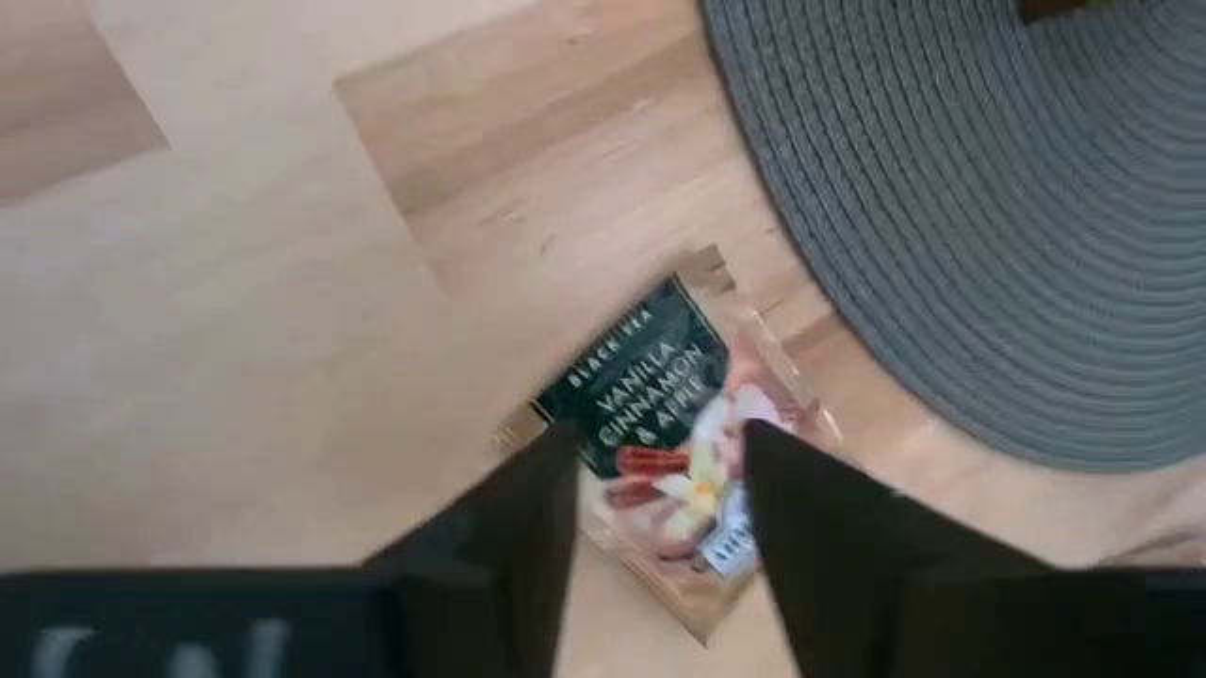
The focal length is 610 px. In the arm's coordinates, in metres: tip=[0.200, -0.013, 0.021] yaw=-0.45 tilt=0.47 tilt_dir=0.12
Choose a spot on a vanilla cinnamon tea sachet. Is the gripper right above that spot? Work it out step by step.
Vanilla cinnamon tea sachet: at (662, 437)
Going straight down, the gripper lands at: (607, 420)
Gap right in the image: about 0.012 m
Gap up in the image: about -0.005 m
Image right, in the arm's axes = (cos(yaw), sin(yaw)) = (cos(-0.45), sin(-0.45)) = (0.900, -0.435)
Image up, in the arm's axes = (-sin(yaw), cos(yaw)) = (0.435, 0.900)
Move = gap right * image right + gap up * image up = 0.012 * (0.900, -0.435) + (-0.005) * (0.435, 0.900) = (0.009, -0.010) m
Target = tip + move = (0.200, -0.013) + (0.009, -0.010) = (0.209, -0.023) m
Length of the move = sqrt(0.009^2 + (-0.010)^2) = 0.013 m
Lined up (within 0.02 m)? 0.013 < 0.02, so yes
